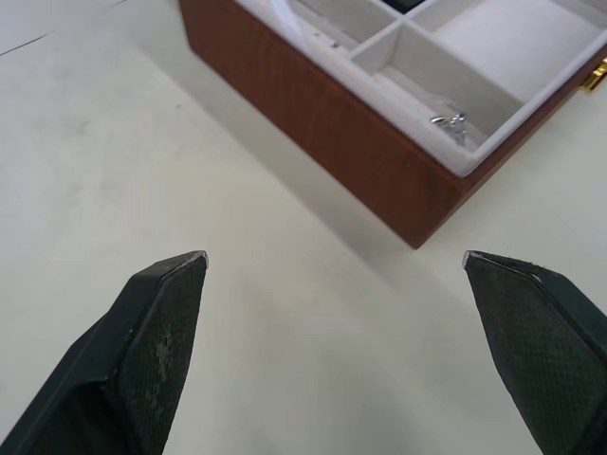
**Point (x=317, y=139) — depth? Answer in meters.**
0.170 m

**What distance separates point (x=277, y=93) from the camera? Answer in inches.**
6.7 in

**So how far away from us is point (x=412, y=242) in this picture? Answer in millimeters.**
163 mm

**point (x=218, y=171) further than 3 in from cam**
Yes

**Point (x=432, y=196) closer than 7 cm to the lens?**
No

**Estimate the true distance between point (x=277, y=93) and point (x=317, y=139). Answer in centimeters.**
2.8 cm

